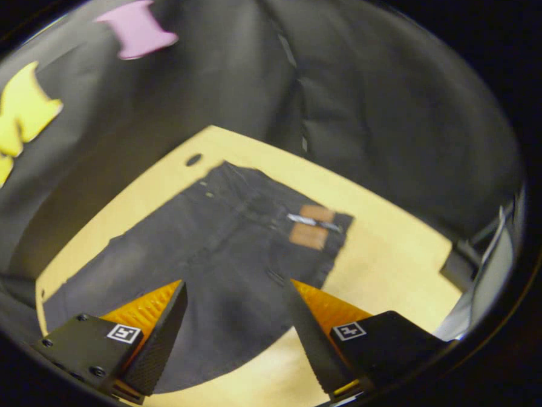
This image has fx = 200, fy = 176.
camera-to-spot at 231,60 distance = 53 centimetres
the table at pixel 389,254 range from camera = 23 centimetres
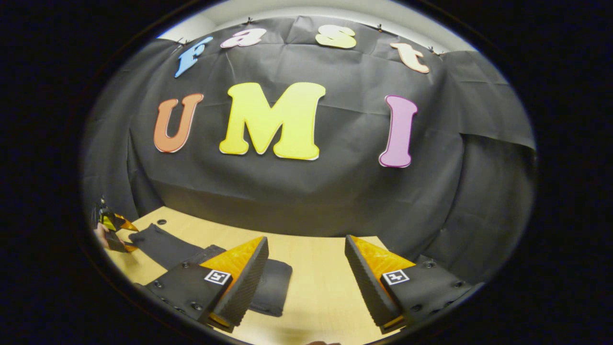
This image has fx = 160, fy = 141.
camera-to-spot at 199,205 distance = 62 centimetres
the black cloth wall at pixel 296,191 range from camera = 64 centimetres
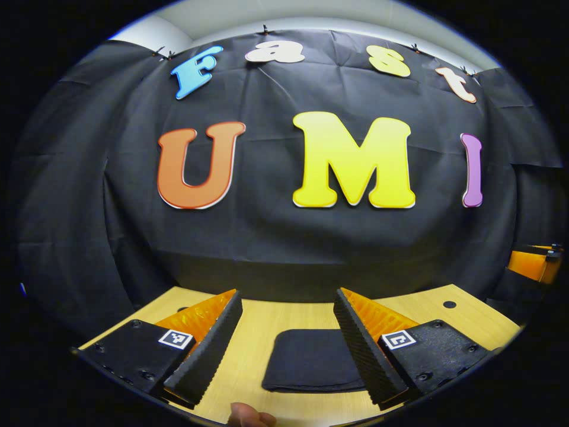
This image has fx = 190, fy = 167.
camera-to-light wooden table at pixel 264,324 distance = 42 centimetres
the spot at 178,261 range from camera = 54 centimetres
